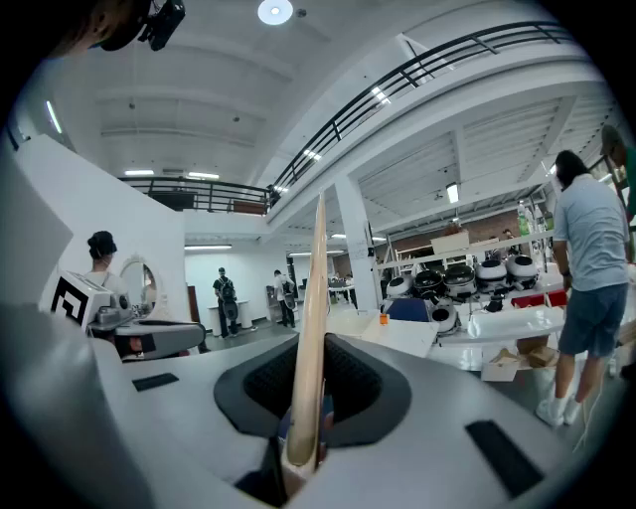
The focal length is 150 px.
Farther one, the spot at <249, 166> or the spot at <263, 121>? spot at <249, 166>
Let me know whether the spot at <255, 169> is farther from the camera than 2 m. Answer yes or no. yes
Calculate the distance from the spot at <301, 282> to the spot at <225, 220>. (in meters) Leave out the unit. 4.30
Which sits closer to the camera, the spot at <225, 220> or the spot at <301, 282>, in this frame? spot at <225, 220>
